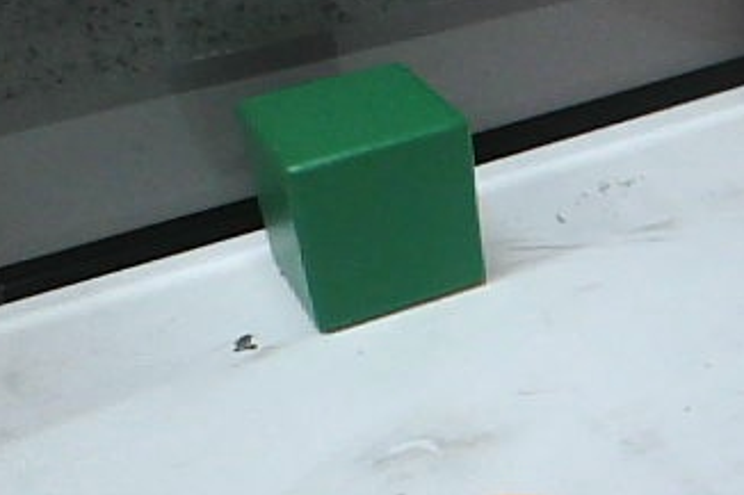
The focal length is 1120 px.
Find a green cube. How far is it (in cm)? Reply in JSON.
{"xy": [359, 156], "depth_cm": 27.3}
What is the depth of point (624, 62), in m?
0.38
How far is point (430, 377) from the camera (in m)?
0.28
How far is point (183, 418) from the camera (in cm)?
27.1
